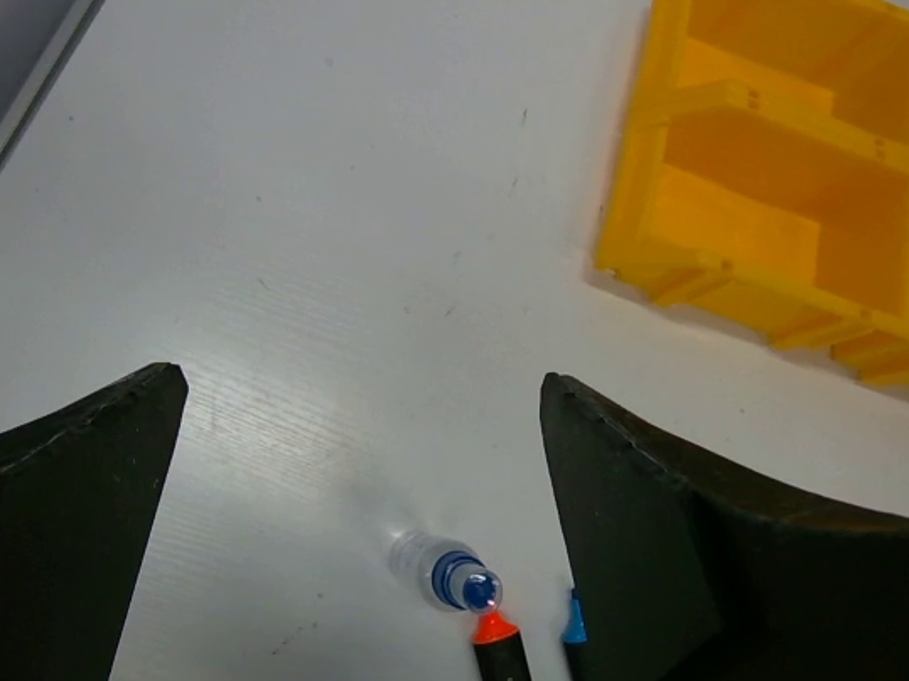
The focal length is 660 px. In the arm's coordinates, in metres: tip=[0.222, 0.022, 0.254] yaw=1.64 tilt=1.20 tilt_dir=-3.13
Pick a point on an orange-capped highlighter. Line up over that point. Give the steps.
Orange-capped highlighter: at (500, 649)
Spot straight below the gripper: (303, 467)
Error right in the picture ≈ 0.110 m
Error up in the picture ≈ -0.095 m
Picture right, in the arm's axes = (cos(yaw), sin(yaw)) = (cos(1.64), sin(1.64)) = (-0.069, 0.998)
Picture up, in the arm's axes = (-sin(yaw), cos(yaw)) = (-0.998, -0.069)
Move = error right × picture right + error up × picture up = 0.110 × (-0.069, 0.998) + (-0.095) × (-0.998, -0.069) = (0.087, 0.116) m
New position = tip + move = (0.222, 0.022) + (0.087, 0.116) = (0.309, 0.138) m
Distance to move = √(0.087² + 0.116²) = 0.145 m
Lined up already (within 0.02 m)? 0.145 ≥ 0.02, so no
